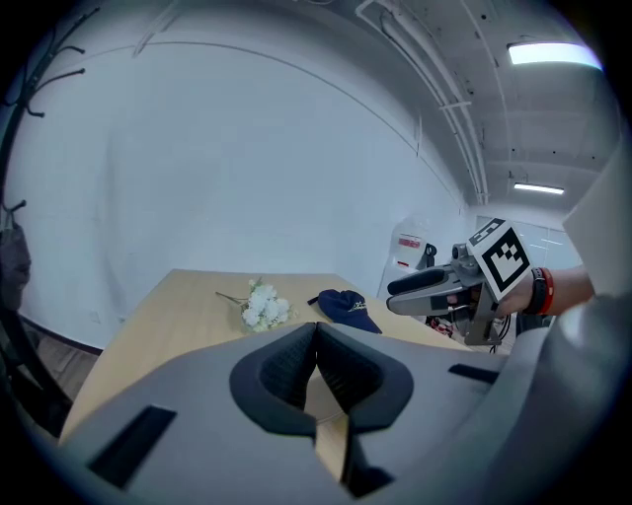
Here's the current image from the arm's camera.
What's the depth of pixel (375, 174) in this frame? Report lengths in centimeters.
Pixel (375, 174) sits about 123.7 centimeters away.

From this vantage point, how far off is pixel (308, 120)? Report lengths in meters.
Roughly 0.850 meters from the viewpoint.

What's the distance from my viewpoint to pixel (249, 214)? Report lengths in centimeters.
Pixel (249, 214) sits about 80.8 centimeters away.

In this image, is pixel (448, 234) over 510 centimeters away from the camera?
no

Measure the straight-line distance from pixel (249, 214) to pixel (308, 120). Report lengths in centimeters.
77.7 centimeters

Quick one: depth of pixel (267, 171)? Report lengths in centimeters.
80.6 centimeters from the camera.

